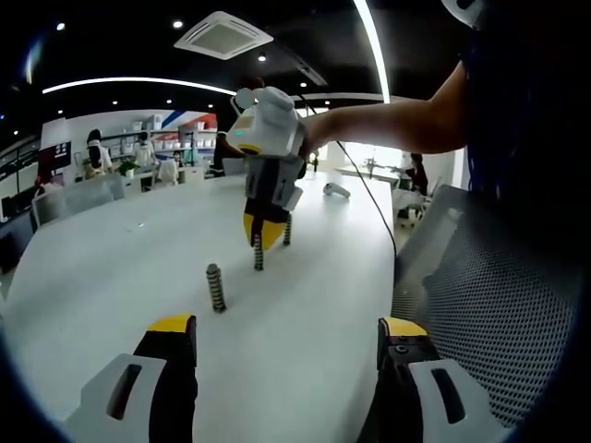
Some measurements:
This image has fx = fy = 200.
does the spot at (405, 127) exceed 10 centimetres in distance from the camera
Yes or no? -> yes
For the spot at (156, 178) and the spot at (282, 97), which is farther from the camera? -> The spot at (156, 178), by depth.
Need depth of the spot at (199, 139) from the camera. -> Its depth is about 399.1 centimetres.
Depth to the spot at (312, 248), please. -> I'd say 36.3 centimetres.
